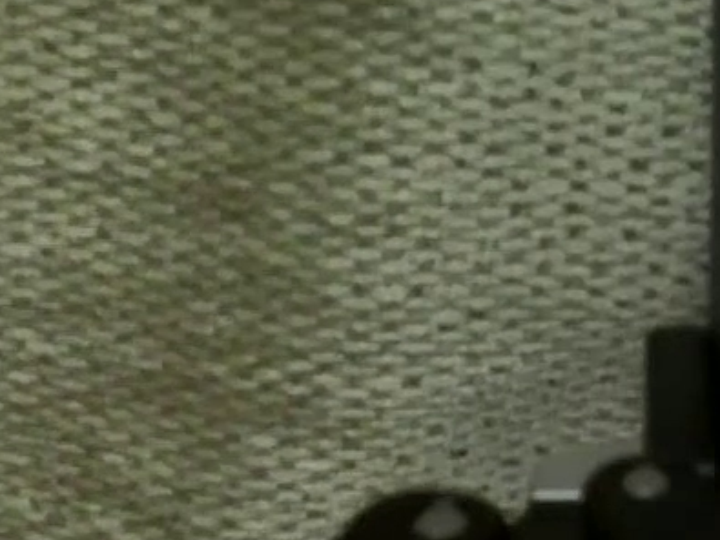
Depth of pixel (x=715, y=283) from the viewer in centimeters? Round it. Approximately 15 cm
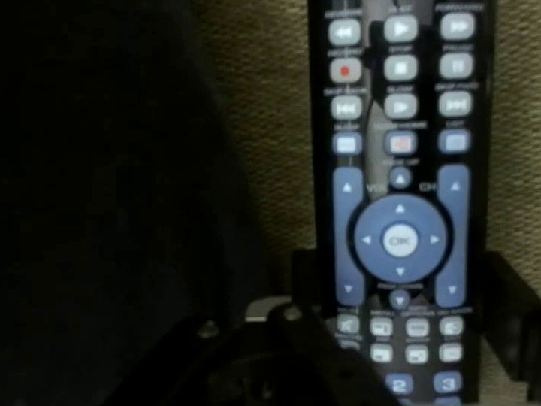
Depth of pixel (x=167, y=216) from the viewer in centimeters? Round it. Approximately 14 cm
